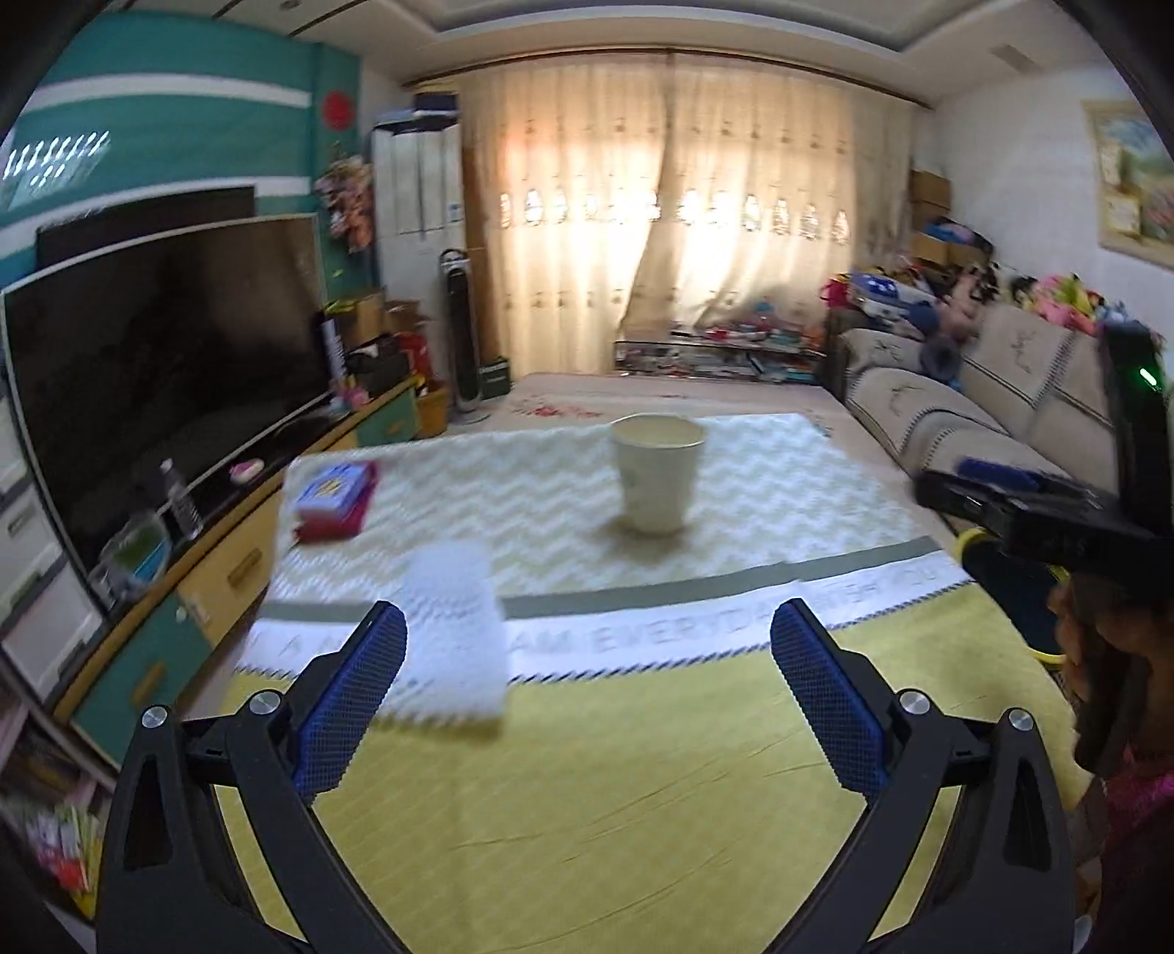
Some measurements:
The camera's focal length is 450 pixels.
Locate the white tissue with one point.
(456, 639)

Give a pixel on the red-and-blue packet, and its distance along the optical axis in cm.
(336, 501), 36.0 centimetres

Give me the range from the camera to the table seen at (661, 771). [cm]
Approx. 19.1 centimetres

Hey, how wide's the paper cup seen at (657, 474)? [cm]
Approx. 6.1 centimetres

